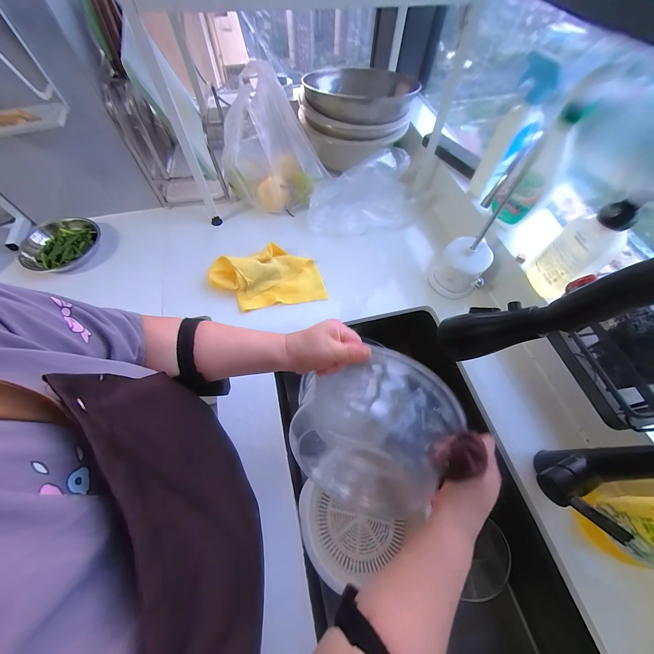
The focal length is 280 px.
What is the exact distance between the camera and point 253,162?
2.204ft

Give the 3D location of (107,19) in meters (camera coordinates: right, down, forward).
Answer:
(-0.404, -0.566, 0.511)

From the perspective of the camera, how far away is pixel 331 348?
0.344 meters

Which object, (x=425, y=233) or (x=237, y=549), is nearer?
(x=237, y=549)

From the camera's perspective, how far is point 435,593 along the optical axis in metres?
0.268

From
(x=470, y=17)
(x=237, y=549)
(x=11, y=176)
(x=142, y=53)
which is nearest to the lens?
(x=237, y=549)

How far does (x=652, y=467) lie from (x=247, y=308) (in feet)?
2.117

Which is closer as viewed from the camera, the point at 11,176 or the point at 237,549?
the point at 237,549

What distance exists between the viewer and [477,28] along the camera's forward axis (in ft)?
1.741

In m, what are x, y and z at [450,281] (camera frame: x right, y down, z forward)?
(0.276, -0.102, 0.622)

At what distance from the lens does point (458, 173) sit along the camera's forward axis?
0.717 m

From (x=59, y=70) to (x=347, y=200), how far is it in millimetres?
618

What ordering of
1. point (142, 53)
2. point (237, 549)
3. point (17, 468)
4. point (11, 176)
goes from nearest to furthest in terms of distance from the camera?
1. point (17, 468)
2. point (237, 549)
3. point (142, 53)
4. point (11, 176)

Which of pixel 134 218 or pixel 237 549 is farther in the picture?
pixel 134 218

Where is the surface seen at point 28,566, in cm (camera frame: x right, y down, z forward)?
(-13.7, 11.0, 12.7)

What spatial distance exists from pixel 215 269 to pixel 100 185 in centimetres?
38.9

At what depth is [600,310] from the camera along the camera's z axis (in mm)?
194

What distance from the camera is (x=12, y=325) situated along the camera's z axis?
202 mm

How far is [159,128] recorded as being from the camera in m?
0.799

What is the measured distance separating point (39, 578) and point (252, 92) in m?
0.836

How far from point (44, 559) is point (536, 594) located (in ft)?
2.929

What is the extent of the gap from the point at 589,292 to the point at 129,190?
2.988ft

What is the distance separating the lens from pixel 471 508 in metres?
0.321
